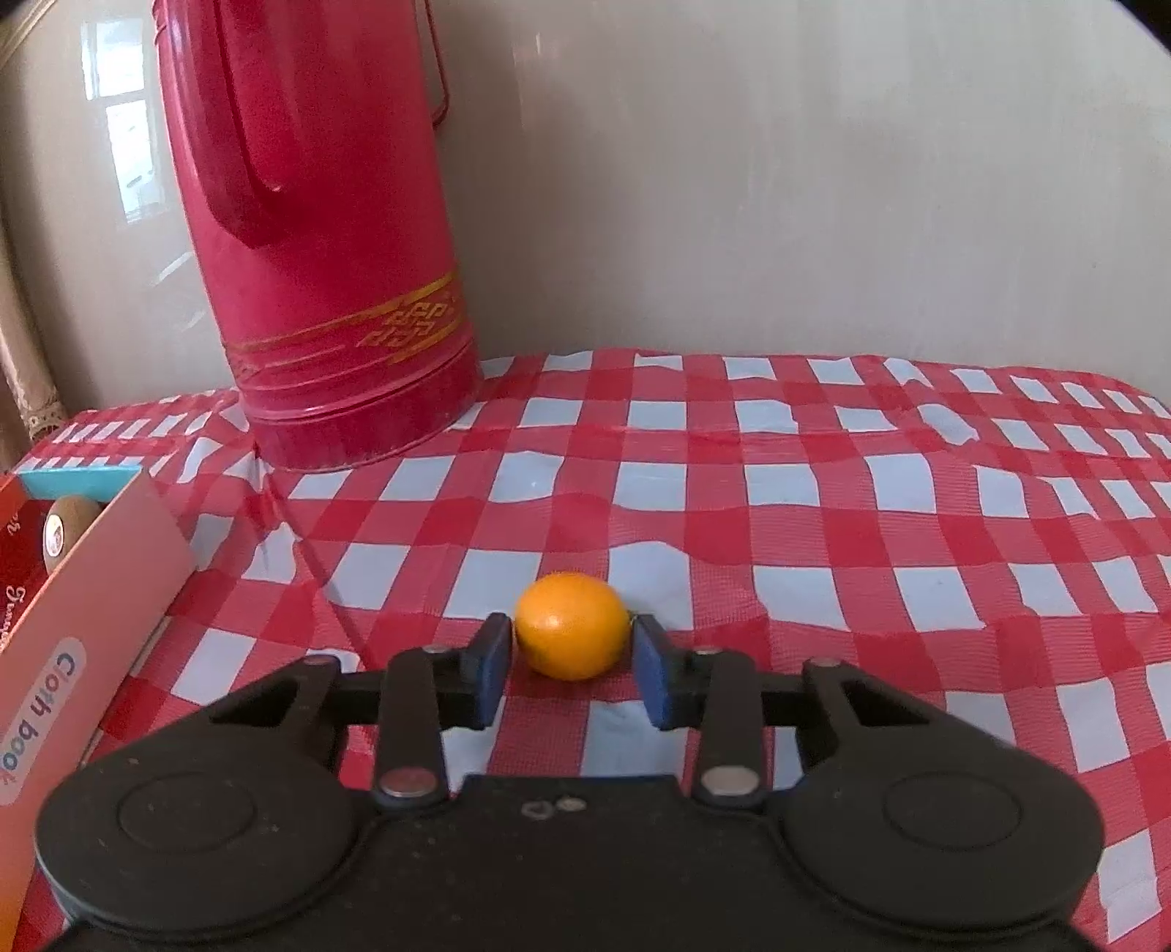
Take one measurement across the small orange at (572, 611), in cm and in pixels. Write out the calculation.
Physical size ≈ 3.3 cm
Edges: (572, 572), (572, 680)
Size in the image = 680 − 572 = 108 px
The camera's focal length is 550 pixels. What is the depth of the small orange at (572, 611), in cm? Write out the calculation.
Distance from the camera = focal length × physical size ÷ size in the image = 550 × 3.3 ÷ 108 = 16.8 cm
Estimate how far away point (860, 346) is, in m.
0.342
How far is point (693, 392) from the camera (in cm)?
30.4
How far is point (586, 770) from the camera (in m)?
0.141
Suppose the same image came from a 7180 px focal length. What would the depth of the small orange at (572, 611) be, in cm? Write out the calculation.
Distance from the camera = focal length × physical size ÷ size in the image = 7180 × 3.3 ÷ 108 = 219.4 cm
